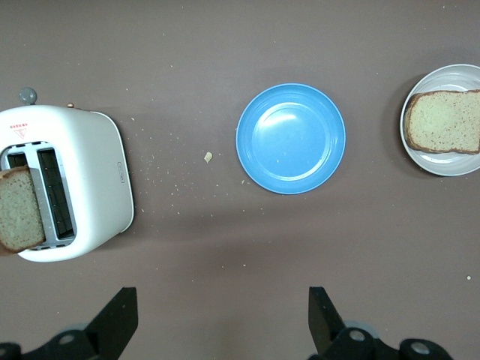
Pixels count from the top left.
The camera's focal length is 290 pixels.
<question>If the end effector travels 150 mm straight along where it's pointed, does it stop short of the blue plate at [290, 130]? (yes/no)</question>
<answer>Yes</answer>
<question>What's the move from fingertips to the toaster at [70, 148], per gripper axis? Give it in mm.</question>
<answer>225 mm left, 90 mm up and 239 mm forward</answer>
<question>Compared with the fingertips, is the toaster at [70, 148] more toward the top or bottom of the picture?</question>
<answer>Top</answer>
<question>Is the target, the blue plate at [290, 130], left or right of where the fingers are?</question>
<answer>Right</answer>
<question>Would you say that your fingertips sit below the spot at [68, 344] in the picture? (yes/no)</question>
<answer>No</answer>
